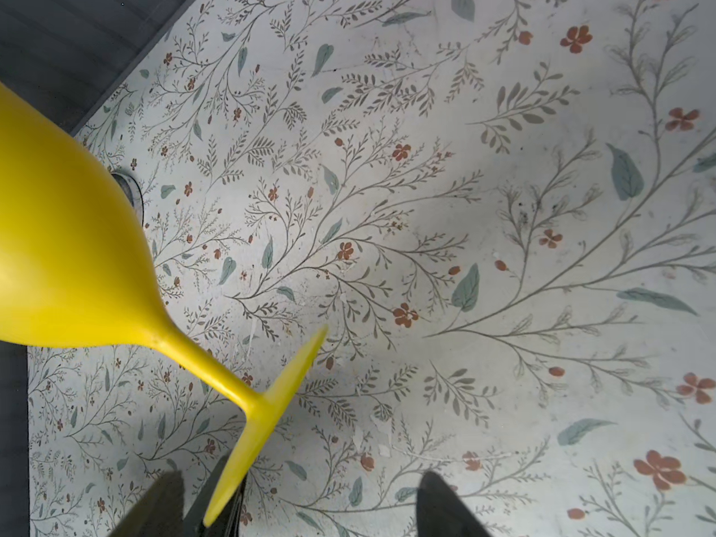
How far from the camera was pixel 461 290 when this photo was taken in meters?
0.29

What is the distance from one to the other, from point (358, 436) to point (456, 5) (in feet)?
1.10

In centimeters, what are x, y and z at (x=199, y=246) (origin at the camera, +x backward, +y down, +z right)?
(-43.3, -2.4, -19.2)

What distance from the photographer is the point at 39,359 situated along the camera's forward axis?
1.987ft

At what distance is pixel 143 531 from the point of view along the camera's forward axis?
0.06 meters

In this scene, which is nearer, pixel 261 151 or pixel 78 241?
pixel 78 241

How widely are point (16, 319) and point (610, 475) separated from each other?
0.31 m

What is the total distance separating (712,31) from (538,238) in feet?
0.44

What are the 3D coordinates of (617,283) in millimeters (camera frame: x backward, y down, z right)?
(-254, 9, 152)

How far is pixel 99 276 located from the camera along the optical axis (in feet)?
0.39

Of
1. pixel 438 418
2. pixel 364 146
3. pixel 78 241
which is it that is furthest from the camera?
pixel 364 146

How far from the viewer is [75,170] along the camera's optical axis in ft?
0.39

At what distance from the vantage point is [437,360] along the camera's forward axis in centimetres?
29.6

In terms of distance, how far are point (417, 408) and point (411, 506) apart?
0.07m

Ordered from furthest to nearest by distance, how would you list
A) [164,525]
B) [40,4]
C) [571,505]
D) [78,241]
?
[40,4] → [571,505] → [78,241] → [164,525]

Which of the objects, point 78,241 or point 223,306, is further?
point 223,306

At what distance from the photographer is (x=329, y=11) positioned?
378mm

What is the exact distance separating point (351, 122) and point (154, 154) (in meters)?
0.31

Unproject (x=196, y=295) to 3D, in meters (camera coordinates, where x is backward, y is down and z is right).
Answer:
(-0.427, 0.031, -0.194)

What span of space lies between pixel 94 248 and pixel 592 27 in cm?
31.8

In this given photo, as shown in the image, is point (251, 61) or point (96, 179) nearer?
point (96, 179)

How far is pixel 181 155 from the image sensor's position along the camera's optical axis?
1.531 feet

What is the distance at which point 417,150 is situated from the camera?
32.1 cm
